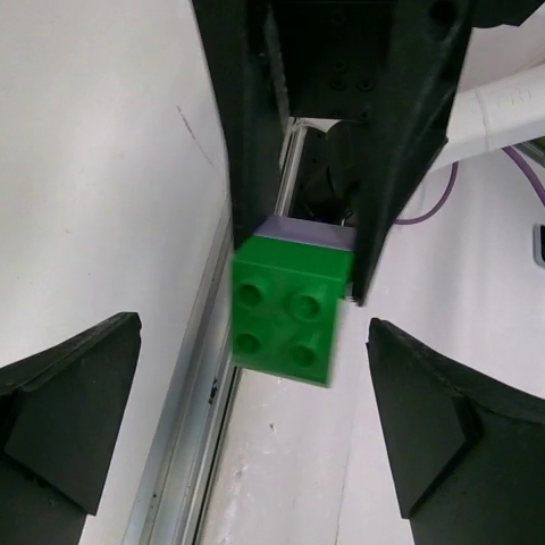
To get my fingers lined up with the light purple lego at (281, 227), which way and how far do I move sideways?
Right by 1.0 centimeters
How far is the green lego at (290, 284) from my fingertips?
Approx. 3.2 centimeters
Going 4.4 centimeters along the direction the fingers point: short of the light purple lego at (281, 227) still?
No
